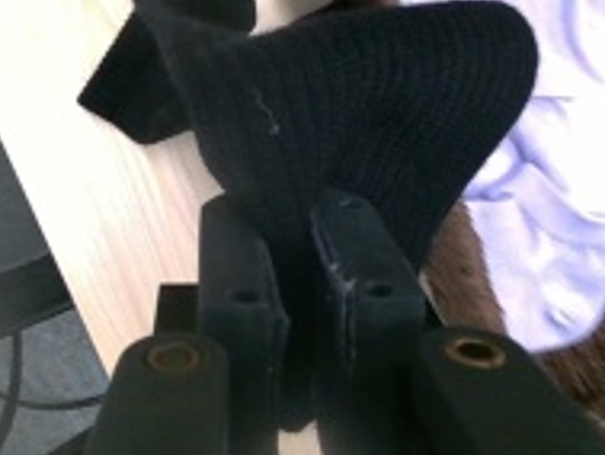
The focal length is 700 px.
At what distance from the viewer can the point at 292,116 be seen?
112 millimetres

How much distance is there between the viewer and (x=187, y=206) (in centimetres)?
35.3

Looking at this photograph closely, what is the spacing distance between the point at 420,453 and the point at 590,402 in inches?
12.72

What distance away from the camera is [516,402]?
0.219ft

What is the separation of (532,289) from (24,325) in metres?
0.389

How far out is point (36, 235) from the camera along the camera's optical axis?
47.1 centimetres

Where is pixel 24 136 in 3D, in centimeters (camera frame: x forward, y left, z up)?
(34.1, 14.3, 4.7)

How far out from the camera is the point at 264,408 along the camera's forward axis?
0.266 feet

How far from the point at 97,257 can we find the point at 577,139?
240mm

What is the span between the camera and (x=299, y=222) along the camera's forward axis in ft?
0.353

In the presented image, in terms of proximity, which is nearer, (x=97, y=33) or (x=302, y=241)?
(x=302, y=241)

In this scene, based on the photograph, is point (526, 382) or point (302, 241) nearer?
point (526, 382)

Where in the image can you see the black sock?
[344, 94]

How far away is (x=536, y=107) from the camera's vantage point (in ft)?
1.062

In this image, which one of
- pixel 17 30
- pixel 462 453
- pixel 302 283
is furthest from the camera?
pixel 17 30

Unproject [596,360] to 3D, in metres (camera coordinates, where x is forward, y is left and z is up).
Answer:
(0.367, -0.145, -0.066)

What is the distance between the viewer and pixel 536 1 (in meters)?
0.321

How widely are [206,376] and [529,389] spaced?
31 millimetres
